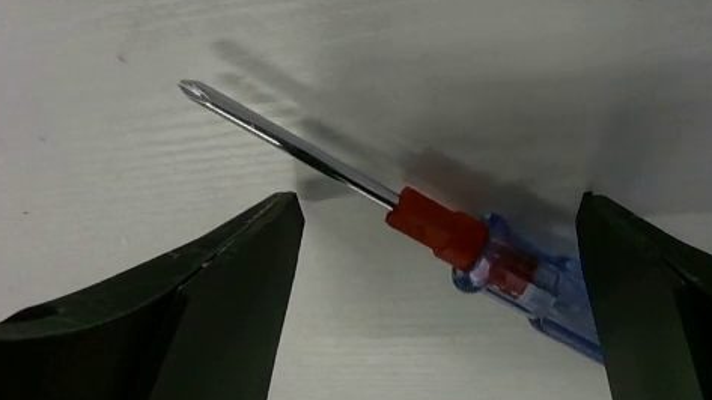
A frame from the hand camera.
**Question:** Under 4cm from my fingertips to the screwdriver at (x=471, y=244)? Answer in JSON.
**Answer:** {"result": true}

